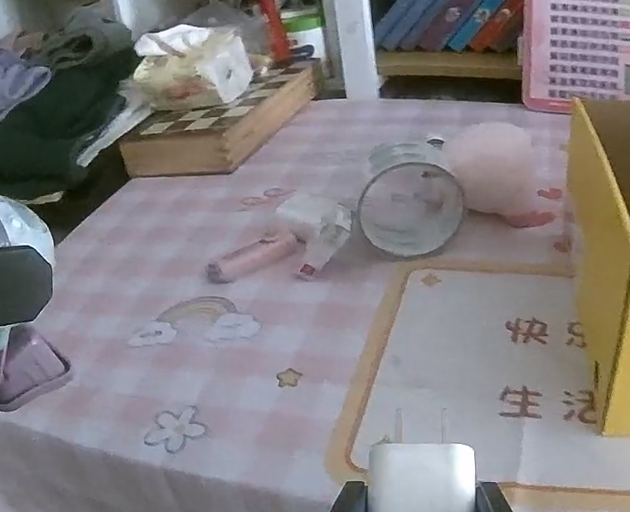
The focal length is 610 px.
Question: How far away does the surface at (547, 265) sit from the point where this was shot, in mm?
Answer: 440 millimetres.

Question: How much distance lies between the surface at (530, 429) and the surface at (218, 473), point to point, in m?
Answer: 0.177 metres.

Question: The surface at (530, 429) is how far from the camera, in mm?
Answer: 316 millimetres.

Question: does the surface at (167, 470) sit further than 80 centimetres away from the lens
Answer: No.

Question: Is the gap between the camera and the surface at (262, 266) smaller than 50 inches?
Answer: Yes.

